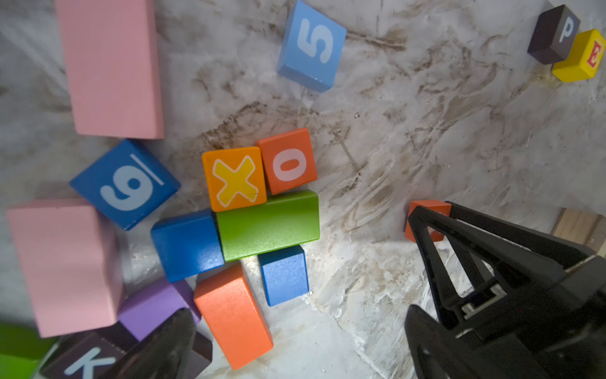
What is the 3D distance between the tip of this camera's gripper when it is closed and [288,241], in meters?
0.044

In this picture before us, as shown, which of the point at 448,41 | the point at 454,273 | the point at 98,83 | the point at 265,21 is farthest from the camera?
the point at 454,273

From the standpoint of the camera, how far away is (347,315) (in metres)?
0.184

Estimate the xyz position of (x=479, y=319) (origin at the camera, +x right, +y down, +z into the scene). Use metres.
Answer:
(0.093, 0.059, 0.109)

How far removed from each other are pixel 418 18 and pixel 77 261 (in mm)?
234

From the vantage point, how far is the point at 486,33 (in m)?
0.165

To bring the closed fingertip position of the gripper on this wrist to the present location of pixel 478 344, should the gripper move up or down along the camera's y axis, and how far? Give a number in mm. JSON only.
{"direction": "down", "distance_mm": 19}

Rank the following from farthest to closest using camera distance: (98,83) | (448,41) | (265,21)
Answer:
(448,41), (265,21), (98,83)

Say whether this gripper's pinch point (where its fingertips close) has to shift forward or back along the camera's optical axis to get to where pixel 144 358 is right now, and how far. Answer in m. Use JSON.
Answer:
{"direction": "back", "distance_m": 0.028}

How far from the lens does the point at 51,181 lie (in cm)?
9.9

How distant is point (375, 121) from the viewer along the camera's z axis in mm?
150

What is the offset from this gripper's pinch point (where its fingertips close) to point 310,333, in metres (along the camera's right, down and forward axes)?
(0.009, 0.054, 0.079)

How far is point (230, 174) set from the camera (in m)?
0.106

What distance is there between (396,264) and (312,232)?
102 millimetres

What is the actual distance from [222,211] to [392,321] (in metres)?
0.192

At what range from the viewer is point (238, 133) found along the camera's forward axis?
121mm

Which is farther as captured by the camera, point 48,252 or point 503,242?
point 503,242

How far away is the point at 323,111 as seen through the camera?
0.135 m

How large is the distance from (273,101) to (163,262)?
10.0cm

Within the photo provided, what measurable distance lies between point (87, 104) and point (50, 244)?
0.059 meters

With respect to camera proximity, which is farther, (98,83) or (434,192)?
(434,192)

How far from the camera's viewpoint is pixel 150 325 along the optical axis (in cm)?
11.4

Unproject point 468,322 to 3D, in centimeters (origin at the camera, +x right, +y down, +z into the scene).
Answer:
(9.0, 6.2, 11.3)

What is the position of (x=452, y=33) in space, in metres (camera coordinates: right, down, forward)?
(0.111, -0.111, 0.155)

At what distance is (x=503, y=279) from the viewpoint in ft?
0.348

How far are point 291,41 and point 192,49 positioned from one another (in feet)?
0.161
